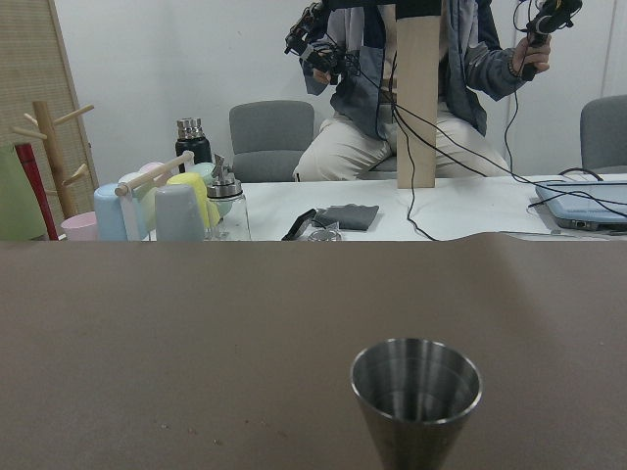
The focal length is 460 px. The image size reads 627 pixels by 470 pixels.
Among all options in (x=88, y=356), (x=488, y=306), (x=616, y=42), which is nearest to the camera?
(x=88, y=356)

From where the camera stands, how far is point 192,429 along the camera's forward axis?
0.306 m

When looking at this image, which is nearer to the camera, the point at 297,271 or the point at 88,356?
the point at 88,356

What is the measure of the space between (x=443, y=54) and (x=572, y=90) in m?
1.159

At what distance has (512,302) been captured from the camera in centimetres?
42.5

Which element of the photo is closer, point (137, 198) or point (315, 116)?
point (137, 198)

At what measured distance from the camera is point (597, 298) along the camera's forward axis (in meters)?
0.420

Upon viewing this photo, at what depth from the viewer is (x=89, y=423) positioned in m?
0.317

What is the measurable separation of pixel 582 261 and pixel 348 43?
120.7 cm

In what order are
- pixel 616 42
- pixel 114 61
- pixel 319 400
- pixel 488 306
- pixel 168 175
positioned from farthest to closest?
pixel 114 61 > pixel 616 42 > pixel 168 175 > pixel 488 306 > pixel 319 400

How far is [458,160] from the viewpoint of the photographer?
1354mm

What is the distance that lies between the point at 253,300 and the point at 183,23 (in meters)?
2.260

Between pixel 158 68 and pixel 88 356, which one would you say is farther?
pixel 158 68

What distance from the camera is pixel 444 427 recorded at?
0.511 feet

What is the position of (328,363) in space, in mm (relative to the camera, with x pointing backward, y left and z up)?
(-360, -11, -100)

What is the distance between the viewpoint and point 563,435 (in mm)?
279

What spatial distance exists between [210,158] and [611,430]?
84.1 cm

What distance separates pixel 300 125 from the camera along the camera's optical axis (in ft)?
7.532

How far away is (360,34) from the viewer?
145.7 cm

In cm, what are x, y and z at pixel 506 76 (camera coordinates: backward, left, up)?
(-134.2, -56.9, 47.5)

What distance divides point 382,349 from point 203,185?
1.987 feet

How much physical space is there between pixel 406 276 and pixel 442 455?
12.83 inches

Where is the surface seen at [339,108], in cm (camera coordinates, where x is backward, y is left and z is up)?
(-153.5, -8.5, 43.6)
